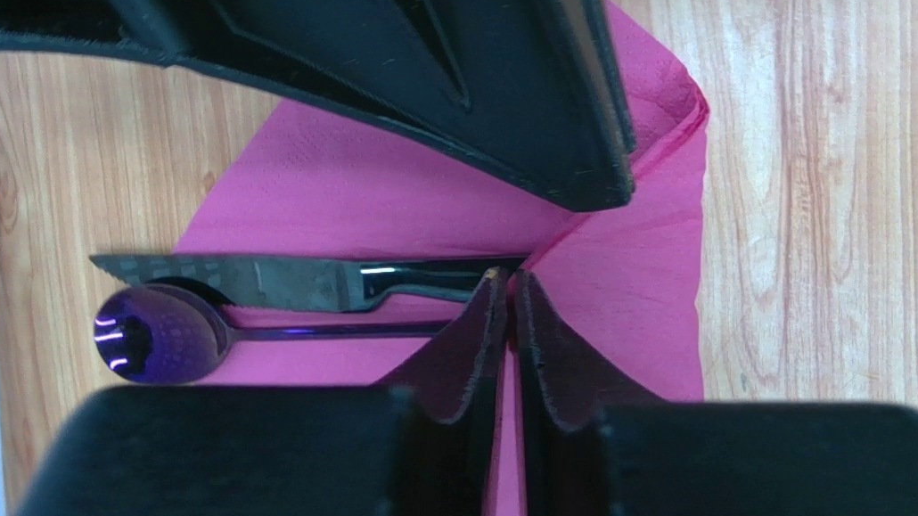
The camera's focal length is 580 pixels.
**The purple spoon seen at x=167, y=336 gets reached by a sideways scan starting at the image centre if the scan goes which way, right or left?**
Left

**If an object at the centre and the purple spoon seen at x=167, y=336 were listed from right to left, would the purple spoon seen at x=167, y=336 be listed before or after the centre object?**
After

